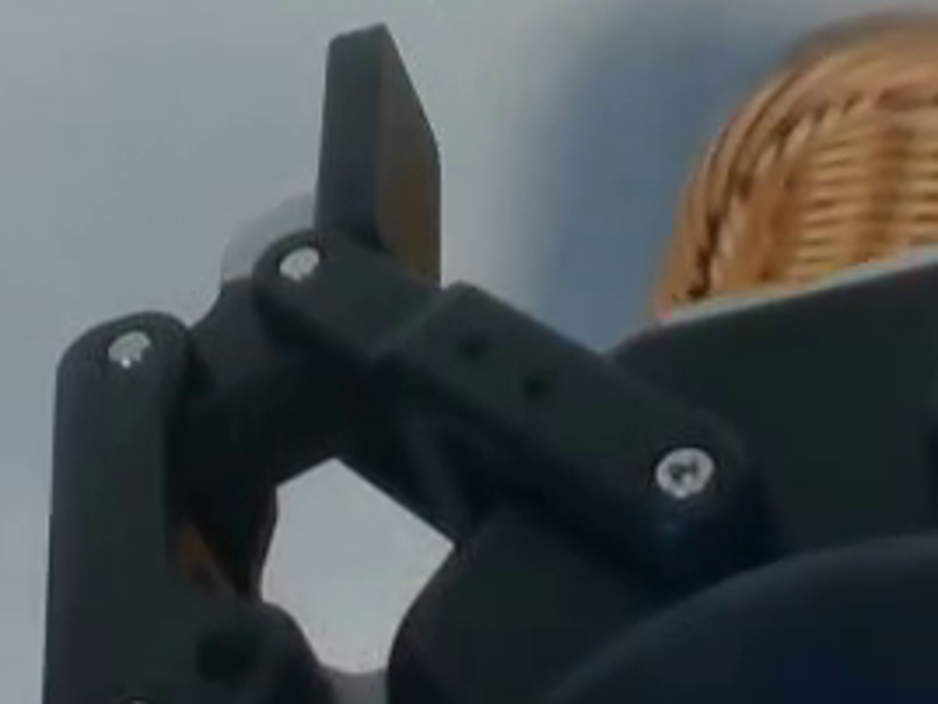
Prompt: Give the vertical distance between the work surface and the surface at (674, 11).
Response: Approximately 0.000 m

